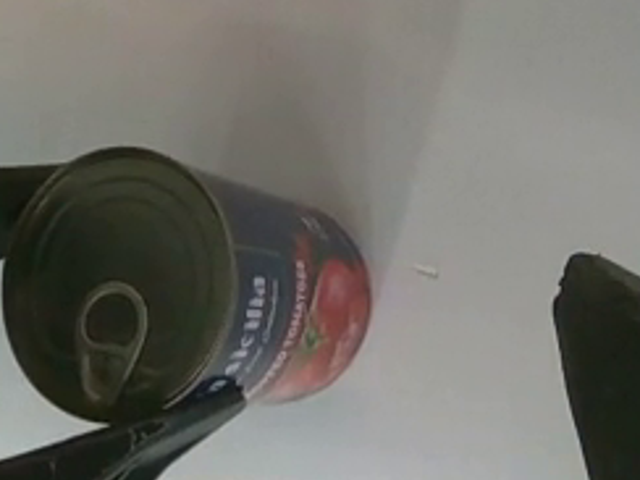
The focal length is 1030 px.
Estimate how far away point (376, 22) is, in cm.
37.4
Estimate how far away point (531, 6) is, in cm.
35.0
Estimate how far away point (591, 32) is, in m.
0.340
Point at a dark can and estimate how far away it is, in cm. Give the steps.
Location: (163, 284)
Edge pixels: (171, 161), (198, 395)
Span in pixels = √((198 - 171)² + (395 - 161)²) = 236 px
True span ≈ 6.2 cm
Depth = focal length · true span / span in pixels = 1030 · 6.2 / 236 = 27.1 cm
